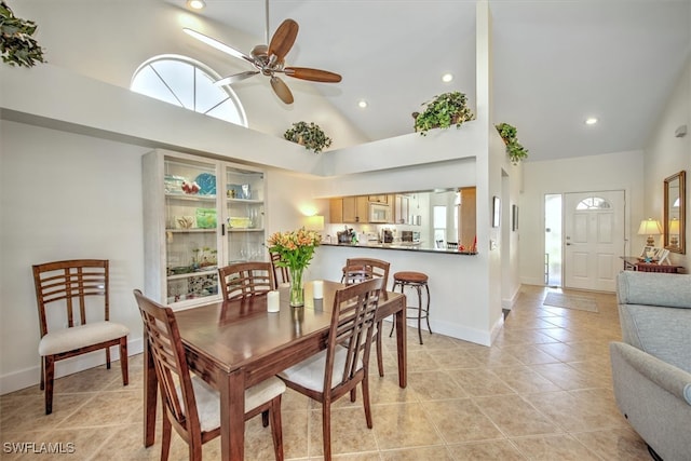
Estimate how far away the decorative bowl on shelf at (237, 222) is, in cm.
381.2
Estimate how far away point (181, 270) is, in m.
3.211
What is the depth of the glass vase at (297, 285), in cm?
205.9
